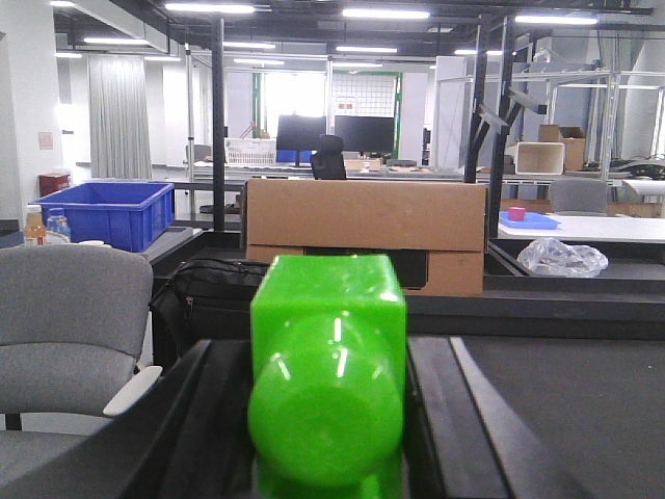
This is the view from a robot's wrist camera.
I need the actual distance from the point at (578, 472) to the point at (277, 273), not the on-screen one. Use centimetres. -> 67.7
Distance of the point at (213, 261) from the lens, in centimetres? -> 88.1
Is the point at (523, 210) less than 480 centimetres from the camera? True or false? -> true
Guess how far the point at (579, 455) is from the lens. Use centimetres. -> 62.8
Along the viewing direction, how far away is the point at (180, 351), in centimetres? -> 83.6
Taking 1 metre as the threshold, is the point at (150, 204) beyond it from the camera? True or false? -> true
